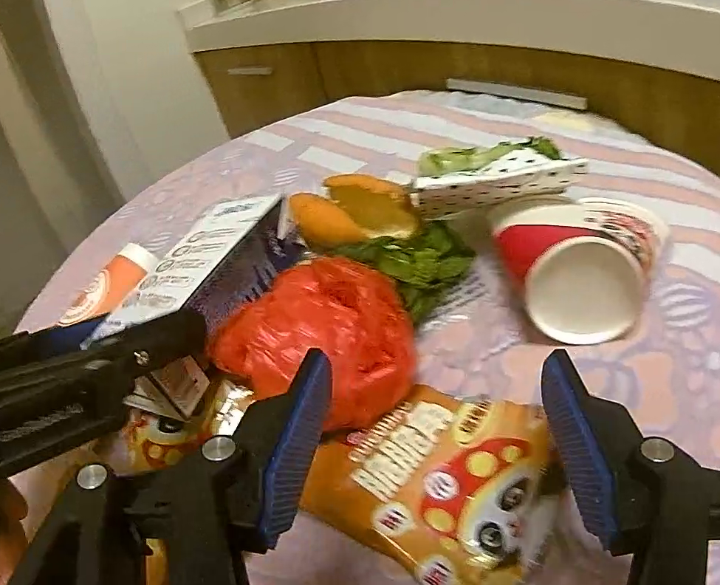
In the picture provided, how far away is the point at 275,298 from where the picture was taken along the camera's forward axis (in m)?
0.190

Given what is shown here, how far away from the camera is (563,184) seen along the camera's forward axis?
20.1 cm

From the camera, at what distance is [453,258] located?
0.722 feet

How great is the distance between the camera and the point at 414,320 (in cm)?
21.4

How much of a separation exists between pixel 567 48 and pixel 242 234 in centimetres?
27.2

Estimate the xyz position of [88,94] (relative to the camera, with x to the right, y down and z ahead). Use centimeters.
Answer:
(-51.2, -33.5, 66.3)

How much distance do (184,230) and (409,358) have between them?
0.251 metres

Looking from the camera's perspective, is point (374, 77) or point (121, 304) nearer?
point (121, 304)

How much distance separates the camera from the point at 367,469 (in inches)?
6.32

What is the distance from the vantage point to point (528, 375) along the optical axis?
0.592 feet

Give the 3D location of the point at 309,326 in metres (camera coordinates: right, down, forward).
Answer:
(-0.020, 0.013, 0.175)

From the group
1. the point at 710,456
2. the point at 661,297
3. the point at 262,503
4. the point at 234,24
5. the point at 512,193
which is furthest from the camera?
the point at 234,24

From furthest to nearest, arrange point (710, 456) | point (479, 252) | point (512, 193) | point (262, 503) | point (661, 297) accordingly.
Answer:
1. point (479, 252)
2. point (512, 193)
3. point (661, 297)
4. point (710, 456)
5. point (262, 503)

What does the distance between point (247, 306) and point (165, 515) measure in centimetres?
12.7

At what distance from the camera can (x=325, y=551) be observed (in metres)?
0.157

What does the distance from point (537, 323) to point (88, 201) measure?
46.75 inches

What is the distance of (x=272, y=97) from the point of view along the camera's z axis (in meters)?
0.670

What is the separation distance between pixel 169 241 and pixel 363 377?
0.814ft

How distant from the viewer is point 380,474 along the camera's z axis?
0.160 m

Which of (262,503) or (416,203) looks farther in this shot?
(416,203)

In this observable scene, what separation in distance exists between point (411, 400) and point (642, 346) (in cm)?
10.1

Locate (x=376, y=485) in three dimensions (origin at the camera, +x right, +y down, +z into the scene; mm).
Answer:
(4, 71, 156)

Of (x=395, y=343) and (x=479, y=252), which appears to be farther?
(x=479, y=252)
